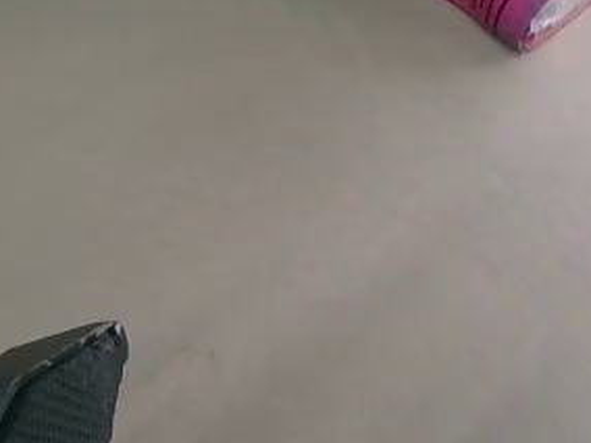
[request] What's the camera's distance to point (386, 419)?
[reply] Point (386, 419) sits about 16.5 centimetres away.
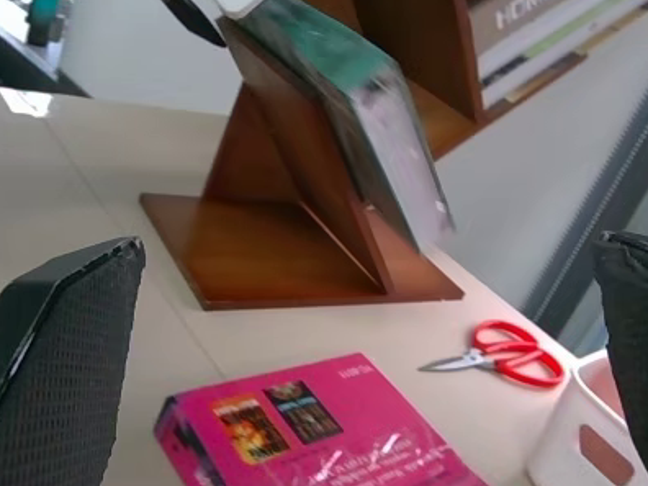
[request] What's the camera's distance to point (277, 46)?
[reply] Point (277, 46) sits about 40.4 centimetres away.
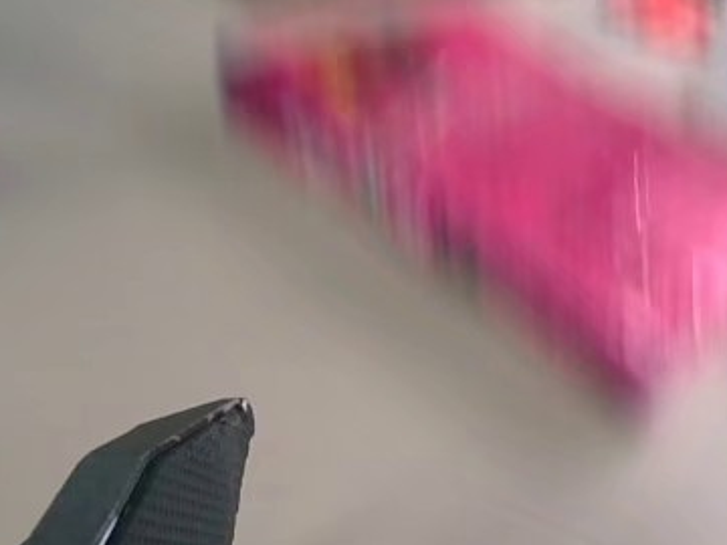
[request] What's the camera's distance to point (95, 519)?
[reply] Point (95, 519) sits about 6.9 centimetres away.
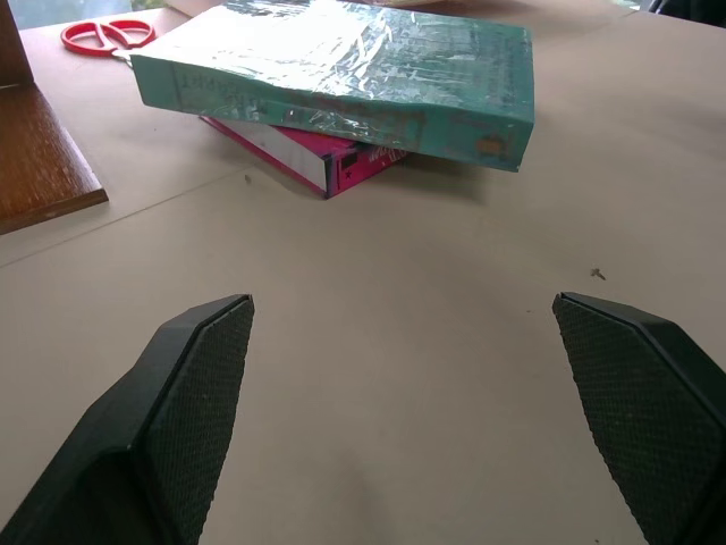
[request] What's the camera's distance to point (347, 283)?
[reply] Point (347, 283) sits about 22.2 centimetres away.
